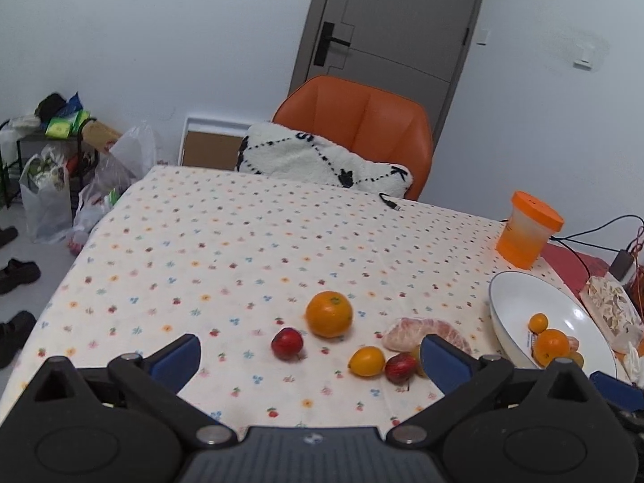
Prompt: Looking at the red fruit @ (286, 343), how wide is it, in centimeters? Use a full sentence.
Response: The real width of the red fruit @ (286, 343) is roughly 2.4 cm.

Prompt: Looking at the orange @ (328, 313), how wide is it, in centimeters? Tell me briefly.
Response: The real width of the orange @ (328, 313) is roughly 3.8 cm.

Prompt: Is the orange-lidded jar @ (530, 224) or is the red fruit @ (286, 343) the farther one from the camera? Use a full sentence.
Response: Of the orange-lidded jar @ (530, 224) and the red fruit @ (286, 343), the more distant from the viewpoint is the orange-lidded jar.

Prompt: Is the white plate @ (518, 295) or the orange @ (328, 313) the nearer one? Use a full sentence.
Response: Of the white plate @ (518, 295) and the orange @ (328, 313), the shallower in depth is the orange.

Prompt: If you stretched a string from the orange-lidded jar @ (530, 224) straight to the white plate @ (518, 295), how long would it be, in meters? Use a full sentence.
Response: The Euclidean distance from the orange-lidded jar @ (530, 224) to the white plate @ (518, 295) measures 0.152 m.

